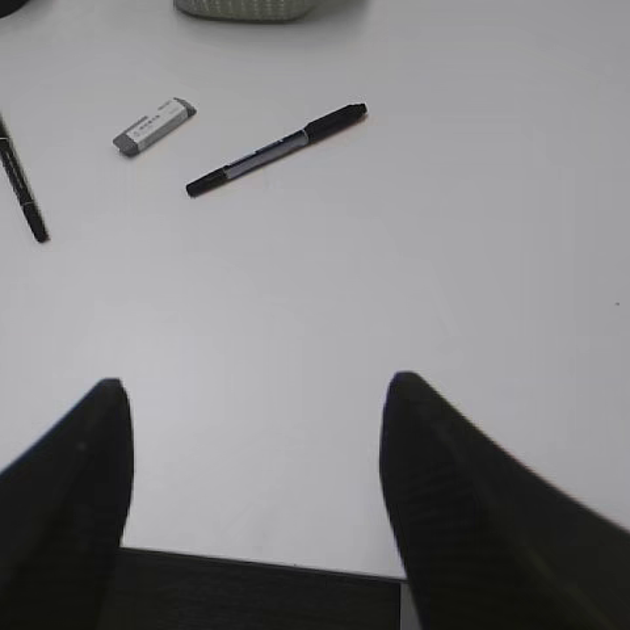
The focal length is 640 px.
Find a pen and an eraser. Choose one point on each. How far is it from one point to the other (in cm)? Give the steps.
Pen: pixel (276, 147), depth ≈ 43.3 cm
Eraser: pixel (155, 125), depth ≈ 44.4 cm
Difference across the image ≈ 8.5 cm
Depth difference = 44.4 - 43.3 = 1.1 cm
Straight-line distance = sqrt(difference across the image^2 + depth difference^2) = sqrt(8.5^2 + 1.1^2) = 8.6 cm
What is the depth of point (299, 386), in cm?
35.3
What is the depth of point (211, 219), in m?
0.412
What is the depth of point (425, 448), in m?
0.095
